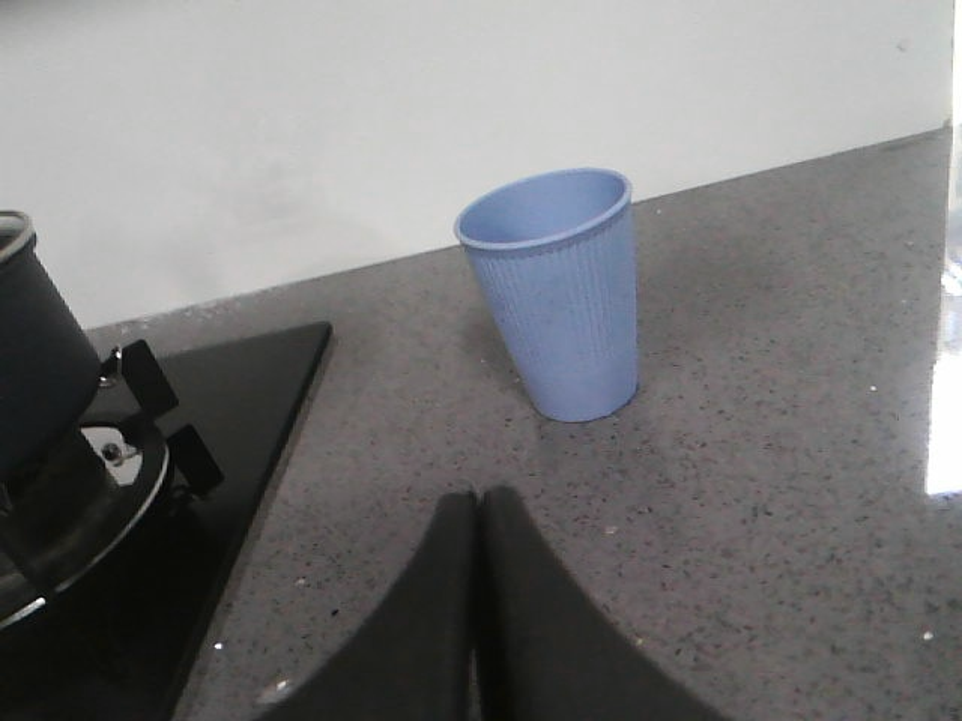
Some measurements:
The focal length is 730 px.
Aligning the TCP with the light-blue ribbed cup requires a shift to the right.
The z-distance from the camera to the light-blue ribbed cup is 29.5 centimetres.
